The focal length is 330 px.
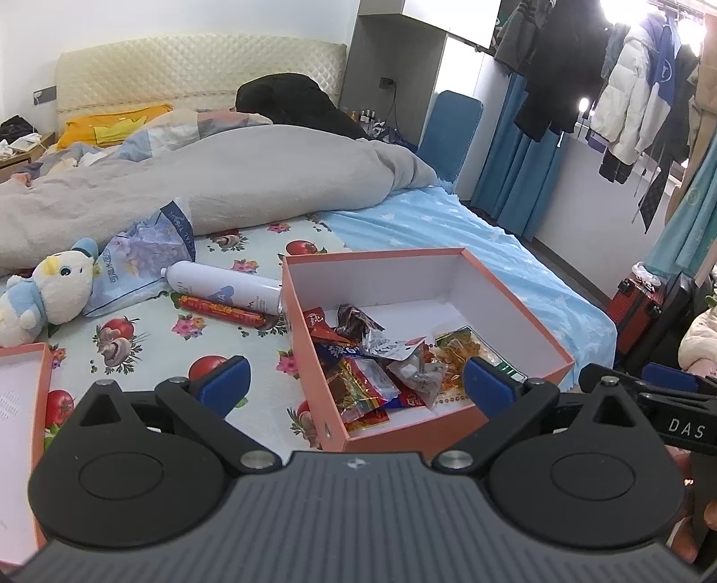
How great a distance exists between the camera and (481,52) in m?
1.761

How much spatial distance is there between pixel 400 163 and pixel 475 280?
0.598 m

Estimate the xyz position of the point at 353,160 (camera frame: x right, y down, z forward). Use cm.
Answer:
(-1.3, -35.7, 94.9)

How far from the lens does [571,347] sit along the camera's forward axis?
59.7 centimetres

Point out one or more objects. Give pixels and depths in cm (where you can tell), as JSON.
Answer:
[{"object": "box lid", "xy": [23, 404]}, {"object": "bed", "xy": [448, 224], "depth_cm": 98.3}, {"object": "grey duvet", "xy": [224, 180], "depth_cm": 75.0}, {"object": "open orange box", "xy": [381, 435], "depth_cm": 27.7}, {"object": "plush toy", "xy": [49, 292]}, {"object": "white bottle", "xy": [224, 287], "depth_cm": 51.7}]

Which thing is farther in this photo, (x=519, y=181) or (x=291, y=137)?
(x=519, y=181)

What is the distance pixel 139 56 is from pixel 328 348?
1.930m

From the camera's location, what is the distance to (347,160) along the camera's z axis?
3.092ft

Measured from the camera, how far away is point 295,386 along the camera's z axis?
44.5 cm

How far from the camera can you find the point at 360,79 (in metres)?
1.999

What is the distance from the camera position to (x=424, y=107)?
192.7cm

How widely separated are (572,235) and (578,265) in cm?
22.4

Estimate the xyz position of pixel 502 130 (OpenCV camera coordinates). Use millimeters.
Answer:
(1116, -1168, 2239)

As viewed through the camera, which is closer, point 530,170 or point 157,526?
point 157,526

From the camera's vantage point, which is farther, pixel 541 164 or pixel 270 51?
pixel 541 164

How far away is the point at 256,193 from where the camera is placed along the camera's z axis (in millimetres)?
743

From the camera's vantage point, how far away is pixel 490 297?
553 mm

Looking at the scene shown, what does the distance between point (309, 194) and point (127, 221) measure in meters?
0.445
